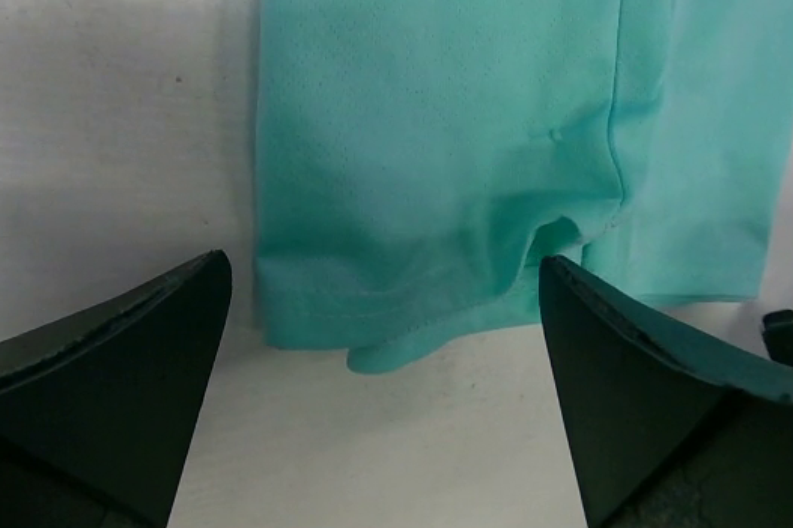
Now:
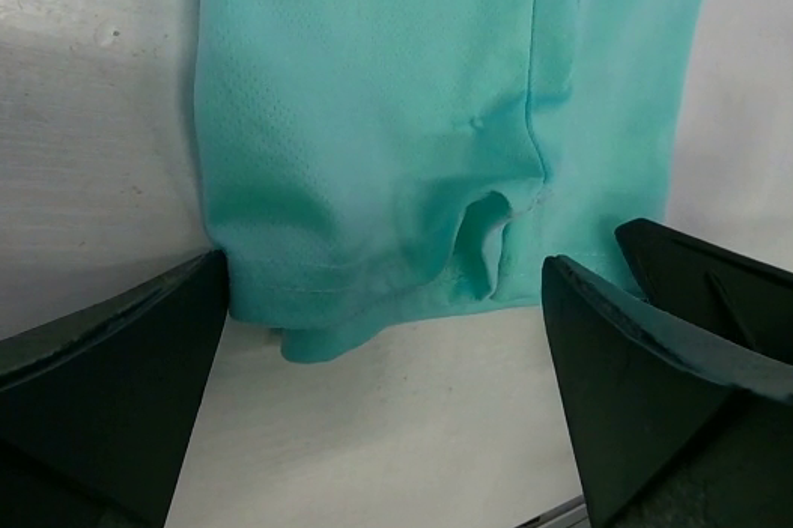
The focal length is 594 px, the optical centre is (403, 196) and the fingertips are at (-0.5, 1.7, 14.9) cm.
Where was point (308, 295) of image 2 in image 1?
[353, 320]
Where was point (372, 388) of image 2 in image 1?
[438, 396]
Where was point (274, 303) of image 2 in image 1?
[320, 329]
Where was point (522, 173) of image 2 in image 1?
[600, 192]
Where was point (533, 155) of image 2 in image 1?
[612, 173]
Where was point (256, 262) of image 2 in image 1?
[301, 292]
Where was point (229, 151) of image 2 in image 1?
[281, 190]
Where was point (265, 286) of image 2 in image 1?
[311, 314]
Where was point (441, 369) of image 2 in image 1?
[513, 377]
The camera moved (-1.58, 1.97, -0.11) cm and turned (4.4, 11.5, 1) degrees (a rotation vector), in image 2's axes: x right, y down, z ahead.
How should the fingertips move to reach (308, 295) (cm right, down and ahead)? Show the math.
Same point in image 1: (353, 320)
Lens distortion: small
With the camera's turn undone = (353, 320) rotated by (-4.4, -11.5, -1) degrees = (230, 376)
Parallax in y = 376 - 295 = 81 px
Pixels from centre = 376 - 196 = 180 px
Depth = (focal length * move down - pixels from centre * move ahead) / parallax = (594 * 1.97 - 180 * (-0.11)) / 81 = (1170.18 - (-19.8)) / 81 = 1189.98 / 81 = 14.7 cm
Right of the camera = (x - centre x) * depth / focal length = (308 - 403) * 14.7 / 594 = -2.4 cm
Down from the camera = (y - centre y) * depth / focal length = (295 - 196) * 14.7 / 594 = 2.4 cm
Offset = (right, down, depth) - fingertips = (-2.4, 2.4, 14.7) - (-0.5, 1.7, 14.9) = (-1.9, 0.7, -0.2) cm
Would closing now pinch that exact spot? yes
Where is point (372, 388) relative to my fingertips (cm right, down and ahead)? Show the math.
Same point in image 1: (438, 396)
Lens distortion: small
With the camera's turn undone = (438, 396) rotated by (-4.4, -11.5, -1) degrees = (321, 451)
Parallax in y = 451 - 388 = 63 px
Pixels from centre = 451 - 196 = 255 px
Depth = (focal length * move down - pixels from centre * move ahead) / parallax = (594 * 1.97 - 255 * (-0.11)) / 63 = (1170.18 - (-28.05)) / 63 = 1198.23 / 63 = 19.0 cm
Right of the camera = (x - centre x) * depth / focal length = (372 - 403) * 19.0 / 594 = -1.0 cm
Down from the camera = (y - centre y) * depth / focal length = (388 - 196) * 19.0 / 594 = 6.1 cm
Offset = (right, down, depth) - fingertips = (-1.0, 6.1, 19.0) - (-0.5, 1.7, 14.9) = (-0.5, 4.4, 4.1) cm
Would closing now pinch that exact spot? no
